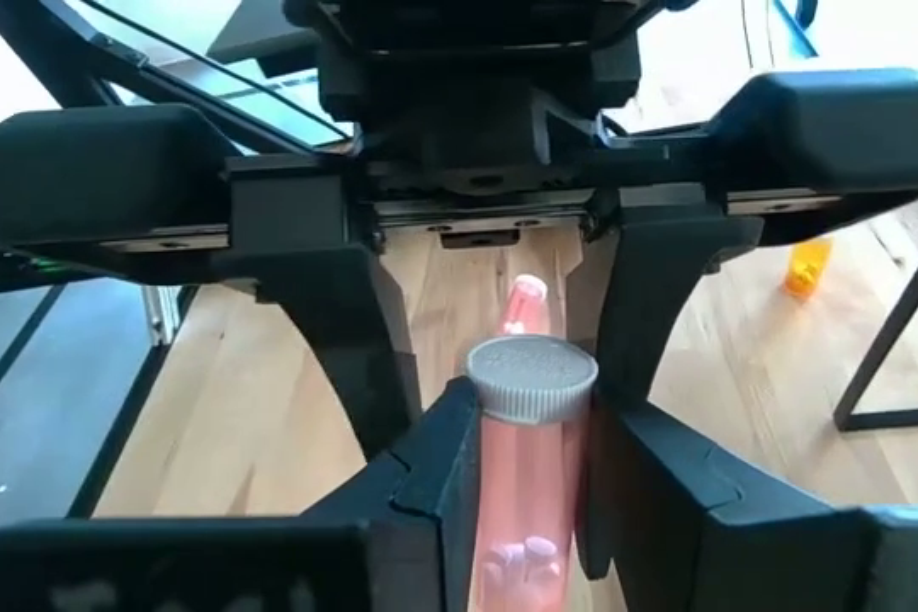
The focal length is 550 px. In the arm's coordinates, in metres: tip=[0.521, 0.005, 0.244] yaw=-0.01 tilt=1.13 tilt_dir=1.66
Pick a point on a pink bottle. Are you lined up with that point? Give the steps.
Pink bottle: pixel (524, 485)
Where the gripper would land if it went straight down: (541, 400)
Error right in the picture ≈ -0.004 m
Error up in the picture ≈ -0.016 m
Picture right, in the arm's axes = (cos(yaw), sin(yaw)) = (cos(-0.01), sin(-0.01)) = (1.000, -0.010)
Picture up, in the arm's axes = (-sin(yaw), cos(yaw)) = (0.010, 1.000)
Move = error right × picture right + error up × picture up = -0.004 × (1.000, -0.010) + (-0.016) × (0.010, 1.000) = (-0.004, -0.016) m
New position = tip + move = (0.521, 0.005) + (-0.004, -0.016) = (0.517, -0.011) m
Distance to move = √((-0.004)² + (-0.016)²) = 0.016 m
Lined up (within 0.02 m)? 0.016 < 0.02, so yes
